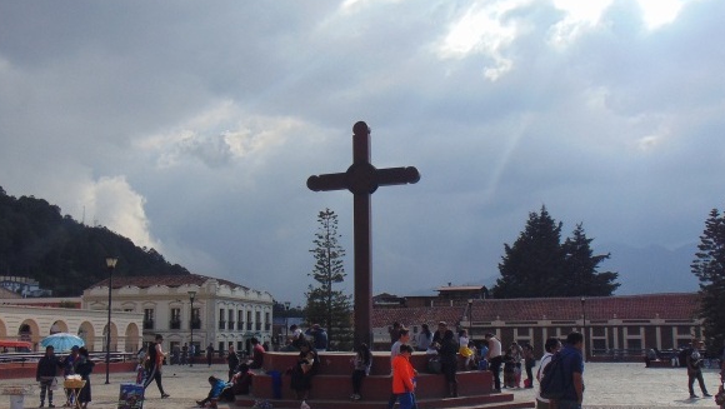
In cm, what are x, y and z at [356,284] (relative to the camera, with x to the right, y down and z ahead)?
(-11, 161, 1553)

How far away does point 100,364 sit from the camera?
38001 mm

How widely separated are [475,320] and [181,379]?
32238 millimetres

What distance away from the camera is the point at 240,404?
1423 cm

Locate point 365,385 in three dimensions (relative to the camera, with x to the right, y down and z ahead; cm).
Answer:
(5, 317, 1351)

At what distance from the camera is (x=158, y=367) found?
56.4 feet

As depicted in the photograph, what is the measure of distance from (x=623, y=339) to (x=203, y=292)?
33300mm

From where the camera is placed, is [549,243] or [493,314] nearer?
[493,314]

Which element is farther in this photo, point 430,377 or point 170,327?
point 170,327

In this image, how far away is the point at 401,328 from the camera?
11.8 metres

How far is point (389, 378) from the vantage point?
44.3 ft

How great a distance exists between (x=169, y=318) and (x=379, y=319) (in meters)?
18.6

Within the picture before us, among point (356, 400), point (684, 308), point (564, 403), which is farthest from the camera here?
point (684, 308)

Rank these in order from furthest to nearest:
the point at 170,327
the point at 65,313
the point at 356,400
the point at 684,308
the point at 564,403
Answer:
the point at 170,327
the point at 684,308
the point at 65,313
the point at 356,400
the point at 564,403

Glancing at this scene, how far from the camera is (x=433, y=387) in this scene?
14016 millimetres

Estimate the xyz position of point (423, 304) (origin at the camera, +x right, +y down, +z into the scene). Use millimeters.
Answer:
(5384, 8915, 68977)

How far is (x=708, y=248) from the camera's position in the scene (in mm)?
51502

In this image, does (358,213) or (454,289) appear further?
(454,289)

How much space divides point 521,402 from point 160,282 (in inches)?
2136

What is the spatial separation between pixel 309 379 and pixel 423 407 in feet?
6.79

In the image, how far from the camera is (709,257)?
51.1 m

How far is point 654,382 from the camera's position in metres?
24.0

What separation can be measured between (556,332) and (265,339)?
2994 centimetres
